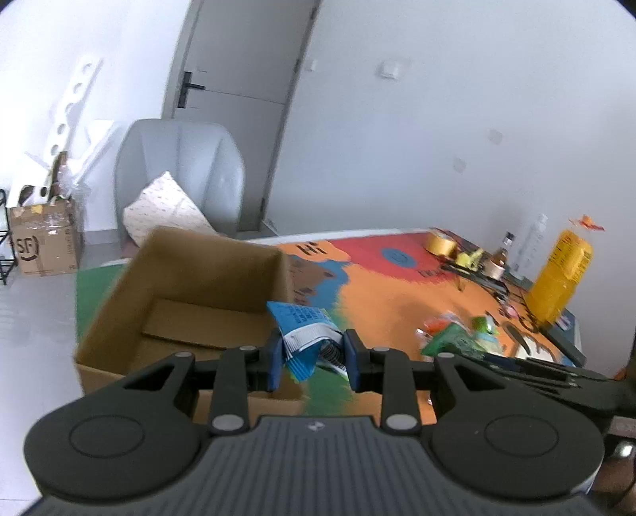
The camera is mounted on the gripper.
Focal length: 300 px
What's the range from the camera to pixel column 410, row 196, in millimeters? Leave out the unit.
1264
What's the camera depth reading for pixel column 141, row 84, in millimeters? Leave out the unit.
1218
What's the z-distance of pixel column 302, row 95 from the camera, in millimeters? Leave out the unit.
1754
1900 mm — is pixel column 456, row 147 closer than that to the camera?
yep
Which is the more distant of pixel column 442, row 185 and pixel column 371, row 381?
pixel column 442, row 185
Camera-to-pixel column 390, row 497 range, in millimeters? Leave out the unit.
38
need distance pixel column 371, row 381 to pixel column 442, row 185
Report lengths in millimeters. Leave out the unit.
1214
